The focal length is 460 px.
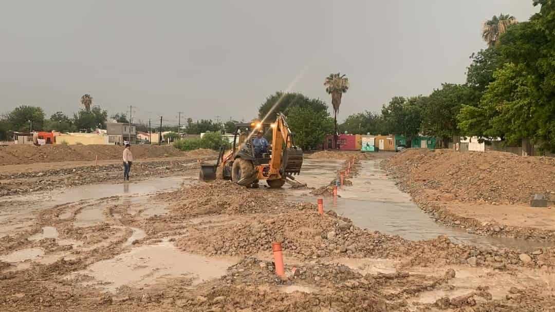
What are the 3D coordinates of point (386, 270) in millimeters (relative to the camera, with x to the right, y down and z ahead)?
(1639, 1724, 6996)

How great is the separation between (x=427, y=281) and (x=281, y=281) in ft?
6.73

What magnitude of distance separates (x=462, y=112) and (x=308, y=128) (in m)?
34.2

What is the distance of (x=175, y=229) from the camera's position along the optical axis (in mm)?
10312

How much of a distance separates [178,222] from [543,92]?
1272 centimetres

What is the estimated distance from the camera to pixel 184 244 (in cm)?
865

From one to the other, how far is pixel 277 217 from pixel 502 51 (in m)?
11.1

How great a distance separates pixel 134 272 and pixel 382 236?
4.52 m

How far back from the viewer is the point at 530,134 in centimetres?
2386

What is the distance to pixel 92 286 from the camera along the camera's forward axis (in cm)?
619

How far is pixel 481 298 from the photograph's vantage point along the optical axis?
5.73 metres

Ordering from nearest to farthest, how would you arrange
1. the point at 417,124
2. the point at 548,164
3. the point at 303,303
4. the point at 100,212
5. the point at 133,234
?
the point at 303,303 < the point at 133,234 < the point at 100,212 < the point at 548,164 < the point at 417,124

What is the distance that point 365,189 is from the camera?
2041 cm

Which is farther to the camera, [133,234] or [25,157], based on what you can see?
[25,157]

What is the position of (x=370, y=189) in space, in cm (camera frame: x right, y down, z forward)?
(412, 146, 2048)

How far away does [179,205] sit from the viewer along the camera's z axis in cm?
1299

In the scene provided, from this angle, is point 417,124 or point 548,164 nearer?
point 548,164

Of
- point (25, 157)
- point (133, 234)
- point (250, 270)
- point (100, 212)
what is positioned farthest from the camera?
point (25, 157)

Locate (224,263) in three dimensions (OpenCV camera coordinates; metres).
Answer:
(-0.85, 1.73, 7.45)

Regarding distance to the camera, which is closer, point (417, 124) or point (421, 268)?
point (421, 268)

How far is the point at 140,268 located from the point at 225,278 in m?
1.55

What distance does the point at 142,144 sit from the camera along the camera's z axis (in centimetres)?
5756

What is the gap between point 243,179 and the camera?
17.6 m
